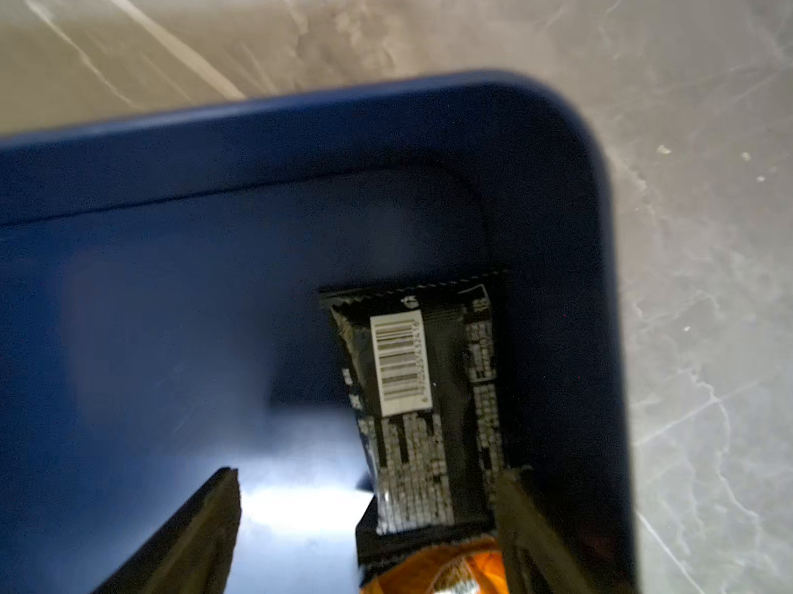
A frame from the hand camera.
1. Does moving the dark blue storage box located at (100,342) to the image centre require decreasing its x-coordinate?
no
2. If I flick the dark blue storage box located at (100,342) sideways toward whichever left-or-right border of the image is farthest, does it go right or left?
right
